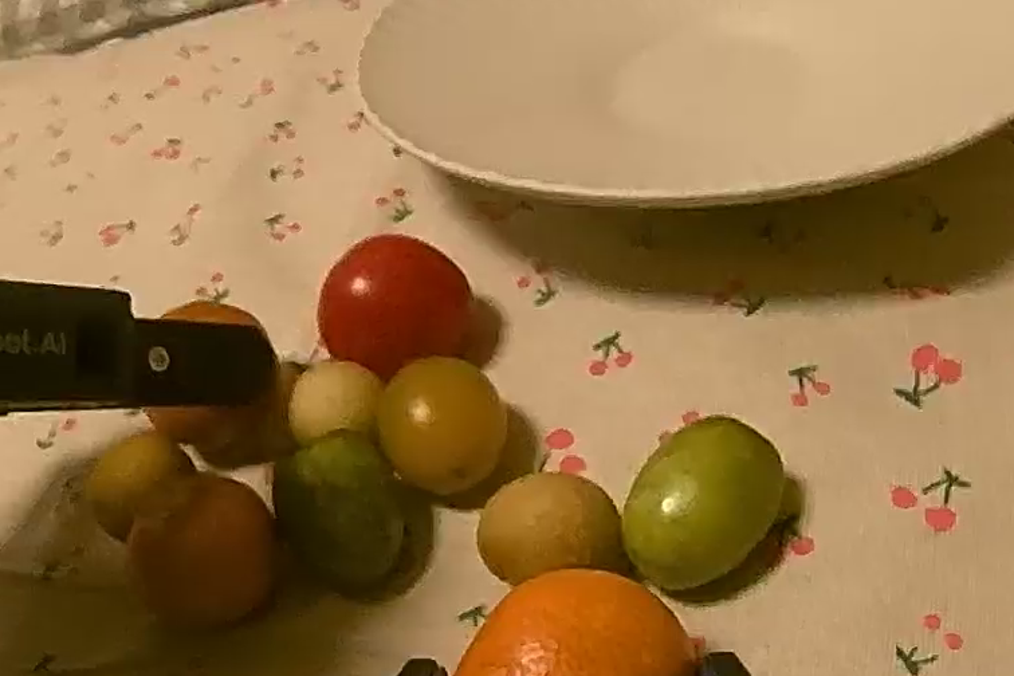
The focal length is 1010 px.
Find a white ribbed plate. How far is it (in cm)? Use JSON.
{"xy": [734, 35], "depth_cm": 31.9}
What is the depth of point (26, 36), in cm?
44.6
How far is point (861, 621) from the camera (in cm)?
18.3
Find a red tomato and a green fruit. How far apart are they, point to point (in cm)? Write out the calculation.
Red tomato: pixel (390, 295), depth ≈ 23.6 cm
Green fruit: pixel (704, 502), depth ≈ 18.6 cm
Difference across the image ≈ 8.3 cm
Depth difference = 23.6 - 18.6 = 5.0 cm
Straight-line distance = √(difference across the image² + depth difference²) = √(8.3² + 5.0²) = 9.7 cm
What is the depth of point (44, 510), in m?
0.245
